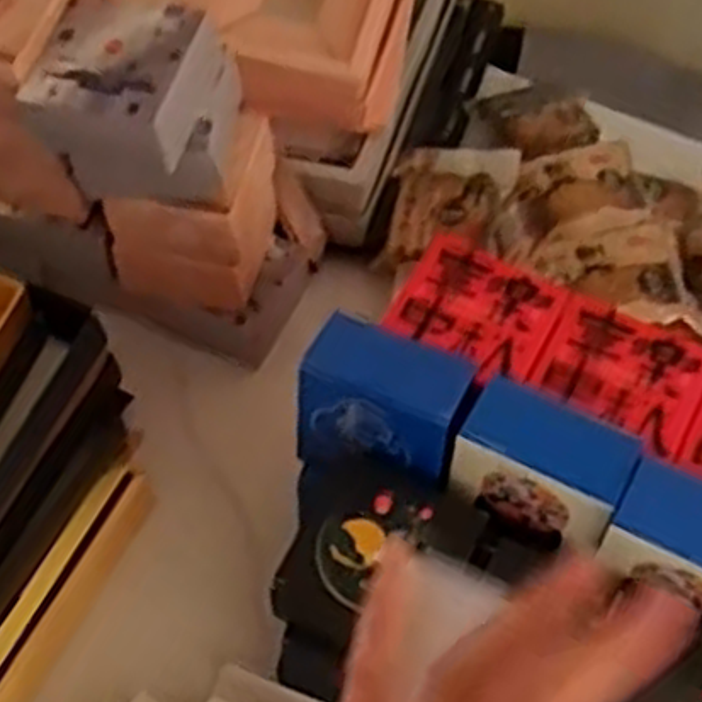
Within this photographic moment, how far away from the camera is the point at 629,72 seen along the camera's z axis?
1401mm

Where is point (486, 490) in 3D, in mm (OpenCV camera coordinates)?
(71, 73, 618)

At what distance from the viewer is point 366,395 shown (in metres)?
0.630

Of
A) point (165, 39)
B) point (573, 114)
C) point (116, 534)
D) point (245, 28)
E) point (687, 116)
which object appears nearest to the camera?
point (165, 39)

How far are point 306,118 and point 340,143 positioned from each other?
6.2 cm

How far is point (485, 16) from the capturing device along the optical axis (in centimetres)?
97.3

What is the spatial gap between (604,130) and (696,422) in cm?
34.0

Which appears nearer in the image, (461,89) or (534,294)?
(534,294)

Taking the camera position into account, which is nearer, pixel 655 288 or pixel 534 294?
pixel 534 294

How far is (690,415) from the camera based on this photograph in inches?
24.76

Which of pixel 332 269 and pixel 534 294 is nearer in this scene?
pixel 534 294

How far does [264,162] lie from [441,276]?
147 mm

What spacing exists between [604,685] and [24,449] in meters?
0.397

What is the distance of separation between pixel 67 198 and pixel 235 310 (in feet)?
0.426

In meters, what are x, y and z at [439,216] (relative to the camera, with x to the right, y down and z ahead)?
(0.061, -0.094, 0.818)

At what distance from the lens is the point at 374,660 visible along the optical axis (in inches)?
14.04

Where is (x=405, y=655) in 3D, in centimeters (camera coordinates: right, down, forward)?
(1.6, 9.1, 35.5)

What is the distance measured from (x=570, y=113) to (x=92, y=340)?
0.439 meters

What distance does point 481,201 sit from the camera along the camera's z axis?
2.718 feet

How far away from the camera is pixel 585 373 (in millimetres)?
644

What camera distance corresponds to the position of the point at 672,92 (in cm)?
139.7

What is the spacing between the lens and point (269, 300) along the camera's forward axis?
80.1 cm

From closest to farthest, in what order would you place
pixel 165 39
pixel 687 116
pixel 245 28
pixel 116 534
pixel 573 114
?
pixel 165 39 < pixel 116 534 < pixel 245 28 < pixel 573 114 < pixel 687 116
